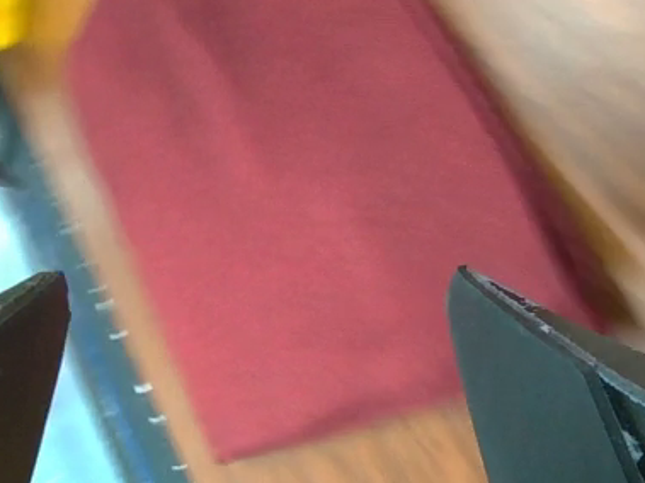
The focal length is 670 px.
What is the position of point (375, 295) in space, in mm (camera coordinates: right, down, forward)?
(19, 19, 246)

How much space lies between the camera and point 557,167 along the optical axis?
0.18 m

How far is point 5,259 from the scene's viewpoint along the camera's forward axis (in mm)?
664

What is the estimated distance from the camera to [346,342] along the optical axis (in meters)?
0.27

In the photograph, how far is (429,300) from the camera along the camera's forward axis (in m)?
0.23

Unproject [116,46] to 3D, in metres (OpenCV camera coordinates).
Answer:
(-0.116, -0.109, 0.362)

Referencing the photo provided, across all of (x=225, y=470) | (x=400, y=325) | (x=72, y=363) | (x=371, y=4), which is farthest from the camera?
(x=72, y=363)

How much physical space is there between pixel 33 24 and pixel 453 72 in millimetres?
376

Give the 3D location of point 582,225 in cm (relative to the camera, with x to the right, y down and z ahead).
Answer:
(6.8, -0.4, 18.2)

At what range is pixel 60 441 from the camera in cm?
65.2

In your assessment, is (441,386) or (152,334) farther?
(152,334)

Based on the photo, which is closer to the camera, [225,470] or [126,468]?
[225,470]

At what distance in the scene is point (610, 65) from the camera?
0.17 meters

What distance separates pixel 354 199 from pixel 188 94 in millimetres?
117

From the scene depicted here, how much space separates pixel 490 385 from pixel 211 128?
0.21 m

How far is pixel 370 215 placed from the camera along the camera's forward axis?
24.0cm

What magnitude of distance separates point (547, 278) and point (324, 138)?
9.8 cm

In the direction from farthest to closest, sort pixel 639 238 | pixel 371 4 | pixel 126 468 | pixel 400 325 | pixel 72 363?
pixel 72 363, pixel 126 468, pixel 400 325, pixel 371 4, pixel 639 238

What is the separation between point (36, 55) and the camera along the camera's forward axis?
47.1 cm

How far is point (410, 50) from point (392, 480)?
166 mm

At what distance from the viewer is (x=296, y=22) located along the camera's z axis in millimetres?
244

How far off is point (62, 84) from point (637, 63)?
0.39 meters

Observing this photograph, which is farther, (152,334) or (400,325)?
(152,334)
